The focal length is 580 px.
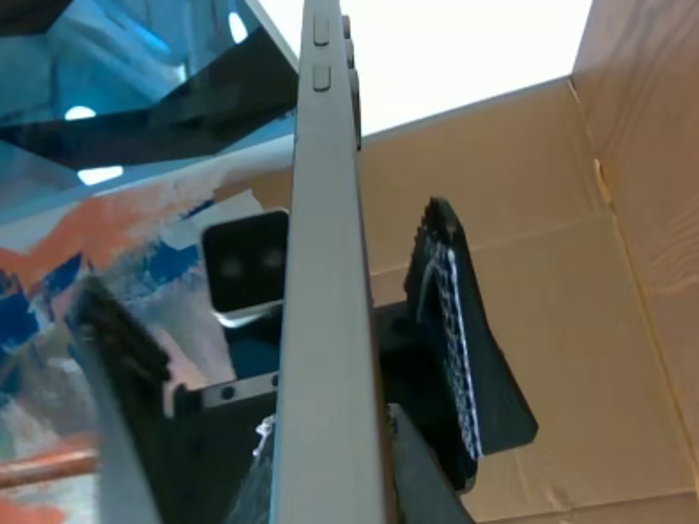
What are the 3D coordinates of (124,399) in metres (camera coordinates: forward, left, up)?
(0.161, 0.064, -0.039)

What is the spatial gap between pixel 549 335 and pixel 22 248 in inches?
35.00

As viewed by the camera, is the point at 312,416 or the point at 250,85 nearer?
the point at 312,416

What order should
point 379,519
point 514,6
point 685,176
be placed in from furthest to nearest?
point 514,6
point 685,176
point 379,519

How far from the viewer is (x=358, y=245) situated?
92mm

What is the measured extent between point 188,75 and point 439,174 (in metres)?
0.404

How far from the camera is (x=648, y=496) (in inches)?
31.16

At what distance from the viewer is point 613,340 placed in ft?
2.685

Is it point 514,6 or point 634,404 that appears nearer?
point 514,6

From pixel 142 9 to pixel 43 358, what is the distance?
647mm

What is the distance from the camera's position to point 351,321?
3.21 inches

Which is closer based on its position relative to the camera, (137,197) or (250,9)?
(250,9)

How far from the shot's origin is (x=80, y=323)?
0.469 ft

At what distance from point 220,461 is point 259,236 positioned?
95 mm

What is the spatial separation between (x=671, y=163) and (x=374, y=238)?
0.438 metres

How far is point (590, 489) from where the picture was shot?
81.0cm

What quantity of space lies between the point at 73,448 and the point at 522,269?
77.0 centimetres

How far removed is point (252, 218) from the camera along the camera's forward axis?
246 millimetres

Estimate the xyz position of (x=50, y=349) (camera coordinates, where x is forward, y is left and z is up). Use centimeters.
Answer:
(95.4, 50.9, -14.9)

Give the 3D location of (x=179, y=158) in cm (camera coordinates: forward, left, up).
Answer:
(94.5, 28.5, 17.4)

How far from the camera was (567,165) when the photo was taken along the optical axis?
861 mm

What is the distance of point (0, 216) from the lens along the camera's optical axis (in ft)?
3.364

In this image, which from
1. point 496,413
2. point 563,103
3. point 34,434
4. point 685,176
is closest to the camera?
point 496,413
